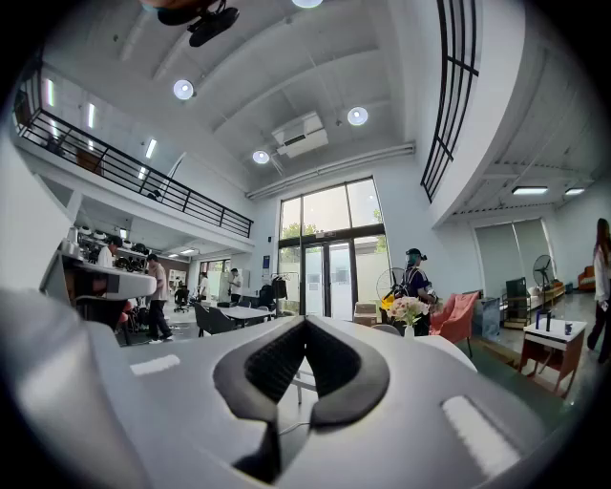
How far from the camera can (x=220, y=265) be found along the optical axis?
6.286 meters

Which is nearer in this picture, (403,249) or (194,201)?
(403,249)

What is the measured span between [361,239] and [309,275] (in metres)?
1.915

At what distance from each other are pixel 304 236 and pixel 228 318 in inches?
141.87

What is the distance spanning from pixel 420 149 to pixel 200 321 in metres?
6.111

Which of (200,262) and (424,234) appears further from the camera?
(200,262)

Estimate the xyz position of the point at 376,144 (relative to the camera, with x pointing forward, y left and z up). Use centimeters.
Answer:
(390.5, -237.1, 326.3)

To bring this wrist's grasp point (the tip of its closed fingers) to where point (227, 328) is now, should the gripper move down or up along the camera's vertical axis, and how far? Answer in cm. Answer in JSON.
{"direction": "down", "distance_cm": 99.8}

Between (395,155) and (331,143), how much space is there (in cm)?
217.6

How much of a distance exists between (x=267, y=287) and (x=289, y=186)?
365.8 centimetres

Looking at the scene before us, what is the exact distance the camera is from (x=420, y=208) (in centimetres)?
315.2

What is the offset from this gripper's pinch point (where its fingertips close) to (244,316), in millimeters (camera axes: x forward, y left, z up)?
(1554, 758, -882)

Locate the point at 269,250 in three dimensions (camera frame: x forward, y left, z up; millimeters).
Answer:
(4986, 1226, -243)

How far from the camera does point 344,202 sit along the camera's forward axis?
4.538 m

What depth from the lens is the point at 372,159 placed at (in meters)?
3.796

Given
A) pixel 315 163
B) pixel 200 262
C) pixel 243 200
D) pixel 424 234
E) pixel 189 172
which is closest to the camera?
pixel 424 234

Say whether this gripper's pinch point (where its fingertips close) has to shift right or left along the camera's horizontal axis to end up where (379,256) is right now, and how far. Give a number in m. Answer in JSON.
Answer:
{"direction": "right", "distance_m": 2.060}

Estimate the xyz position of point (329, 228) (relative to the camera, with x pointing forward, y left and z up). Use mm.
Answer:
(4537, -808, 481)

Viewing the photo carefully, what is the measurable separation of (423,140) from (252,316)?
16.972ft

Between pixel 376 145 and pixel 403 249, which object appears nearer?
pixel 403 249

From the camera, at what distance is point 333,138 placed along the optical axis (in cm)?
423.6

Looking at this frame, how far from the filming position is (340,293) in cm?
389.9

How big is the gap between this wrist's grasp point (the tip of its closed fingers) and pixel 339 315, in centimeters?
425.1

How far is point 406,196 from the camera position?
340.5cm

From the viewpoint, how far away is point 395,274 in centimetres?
261.4

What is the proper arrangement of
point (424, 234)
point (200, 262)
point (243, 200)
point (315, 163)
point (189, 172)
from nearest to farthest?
point (424, 234)
point (189, 172)
point (315, 163)
point (243, 200)
point (200, 262)

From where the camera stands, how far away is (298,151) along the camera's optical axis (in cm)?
411.3
